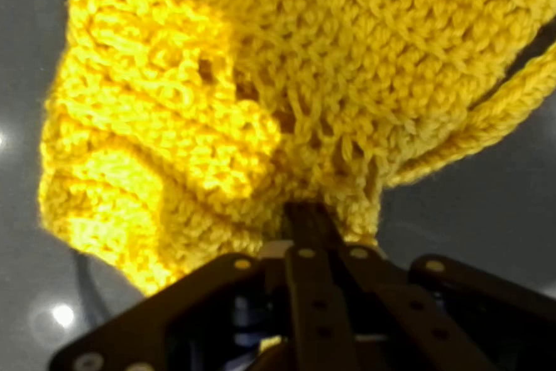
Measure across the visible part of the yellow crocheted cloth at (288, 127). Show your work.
Physical span ≈ 17.0 cm
Edges: (44, 127), (514, 127)
Span in pixels = 514 − 44 = 470 px
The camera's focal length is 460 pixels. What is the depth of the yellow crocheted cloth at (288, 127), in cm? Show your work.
Depth = focal length × physical span ÷ span in pixels = 460 × 17.0 ÷ 470 = 16.6 cm
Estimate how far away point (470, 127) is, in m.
0.157
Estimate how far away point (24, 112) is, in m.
0.215
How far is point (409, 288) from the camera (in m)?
0.103
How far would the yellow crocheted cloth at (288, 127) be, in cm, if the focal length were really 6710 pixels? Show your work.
Depth = focal length × physical span ÷ span in pixels = 6710 × 17.0 ÷ 470 = 242.7 cm
